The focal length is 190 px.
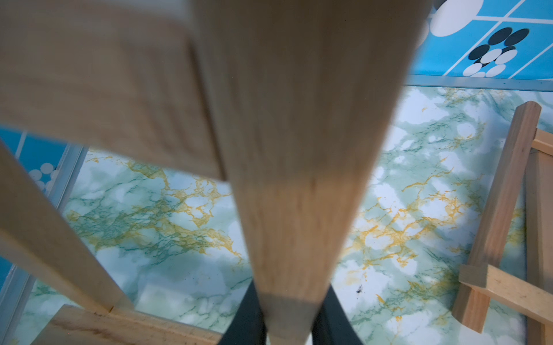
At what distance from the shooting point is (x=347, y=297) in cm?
19.4

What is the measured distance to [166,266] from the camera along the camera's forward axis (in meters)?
0.195

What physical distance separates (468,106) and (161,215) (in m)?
0.430

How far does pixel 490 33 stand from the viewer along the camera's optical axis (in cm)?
27.6

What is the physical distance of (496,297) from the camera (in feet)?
0.560

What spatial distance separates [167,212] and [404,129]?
0.310 m

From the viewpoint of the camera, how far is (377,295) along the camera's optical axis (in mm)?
195

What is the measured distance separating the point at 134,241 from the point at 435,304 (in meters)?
0.313

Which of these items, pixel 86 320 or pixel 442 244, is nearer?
pixel 86 320

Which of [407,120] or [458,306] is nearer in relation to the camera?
[458,306]

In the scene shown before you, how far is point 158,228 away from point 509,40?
52.8 centimetres

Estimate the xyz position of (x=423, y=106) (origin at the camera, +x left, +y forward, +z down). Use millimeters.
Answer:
(-198, 279, -75)

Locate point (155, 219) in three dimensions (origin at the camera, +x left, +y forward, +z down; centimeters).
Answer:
(14.1, 20.9, 5.8)

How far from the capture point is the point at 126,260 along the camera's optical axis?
0.195m

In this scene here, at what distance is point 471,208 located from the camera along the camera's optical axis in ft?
0.756

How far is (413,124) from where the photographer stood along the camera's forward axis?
10.55 inches

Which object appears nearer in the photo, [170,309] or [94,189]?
[170,309]
